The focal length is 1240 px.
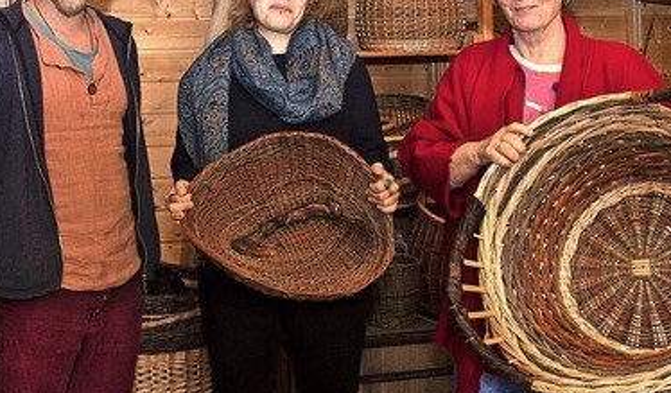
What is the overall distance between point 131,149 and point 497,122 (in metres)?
0.74

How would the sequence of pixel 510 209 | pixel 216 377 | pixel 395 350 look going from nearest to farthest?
pixel 510 209
pixel 216 377
pixel 395 350

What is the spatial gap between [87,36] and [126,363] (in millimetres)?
661

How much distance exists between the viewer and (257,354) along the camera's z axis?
8.29ft

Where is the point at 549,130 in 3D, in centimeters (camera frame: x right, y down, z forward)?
(36, -11, 206)

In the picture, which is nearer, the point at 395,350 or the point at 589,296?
the point at 589,296

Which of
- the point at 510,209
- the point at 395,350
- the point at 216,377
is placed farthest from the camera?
the point at 395,350

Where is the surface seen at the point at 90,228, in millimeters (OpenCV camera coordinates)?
(-472, 62, 2391)

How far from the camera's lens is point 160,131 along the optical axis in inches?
148

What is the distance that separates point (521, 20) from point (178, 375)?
1.47 metres

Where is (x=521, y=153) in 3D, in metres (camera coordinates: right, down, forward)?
(0.31, -0.07, 2.06)

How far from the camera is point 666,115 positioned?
2.11m

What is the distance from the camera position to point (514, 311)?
2135mm

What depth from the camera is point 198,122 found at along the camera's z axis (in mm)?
2602

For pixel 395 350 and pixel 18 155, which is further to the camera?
pixel 395 350

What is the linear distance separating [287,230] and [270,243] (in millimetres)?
62

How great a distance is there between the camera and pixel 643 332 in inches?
89.7

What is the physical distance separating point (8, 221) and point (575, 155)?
105cm

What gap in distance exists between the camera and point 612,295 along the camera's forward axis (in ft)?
7.58

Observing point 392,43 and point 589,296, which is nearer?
point 589,296

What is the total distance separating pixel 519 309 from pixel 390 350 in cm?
106

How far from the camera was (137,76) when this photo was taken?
99.7 inches

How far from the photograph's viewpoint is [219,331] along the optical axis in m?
2.52
